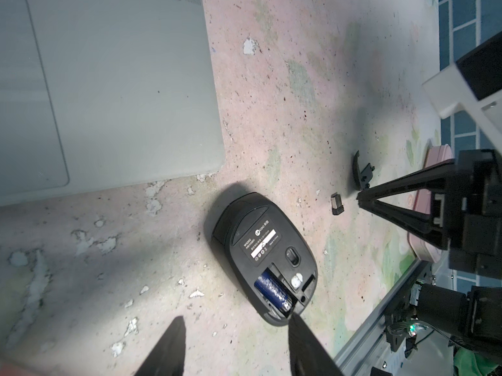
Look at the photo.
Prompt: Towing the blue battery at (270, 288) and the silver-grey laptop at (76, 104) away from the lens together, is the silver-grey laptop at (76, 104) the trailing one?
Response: yes

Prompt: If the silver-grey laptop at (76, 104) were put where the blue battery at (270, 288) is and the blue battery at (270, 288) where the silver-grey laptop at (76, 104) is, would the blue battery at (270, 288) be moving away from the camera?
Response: no

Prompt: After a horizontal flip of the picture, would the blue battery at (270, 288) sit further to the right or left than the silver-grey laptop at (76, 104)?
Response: left

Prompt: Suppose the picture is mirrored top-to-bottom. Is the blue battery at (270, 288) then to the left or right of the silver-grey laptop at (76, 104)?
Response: right

